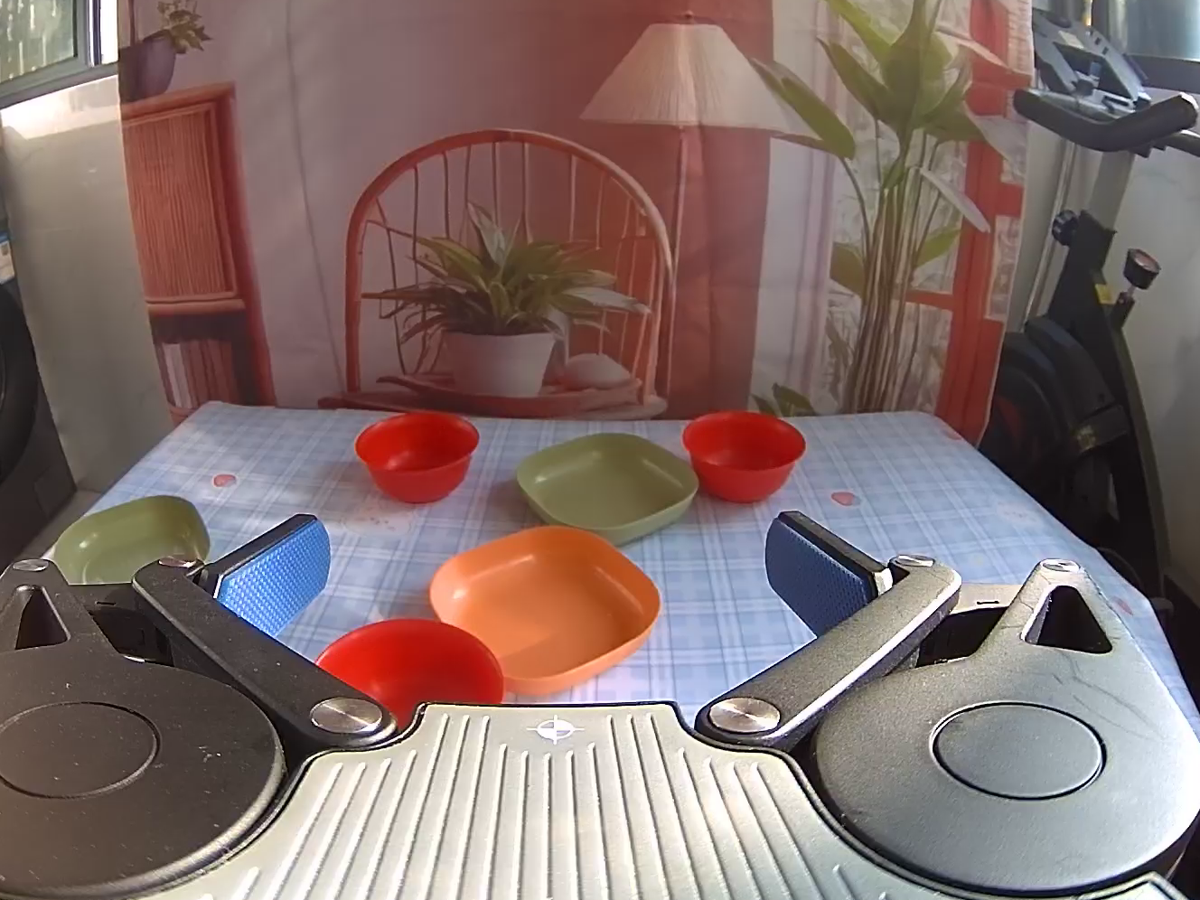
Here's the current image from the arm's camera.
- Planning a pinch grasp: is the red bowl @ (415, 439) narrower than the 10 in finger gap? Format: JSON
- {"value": true}
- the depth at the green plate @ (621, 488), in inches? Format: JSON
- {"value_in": 24.7}
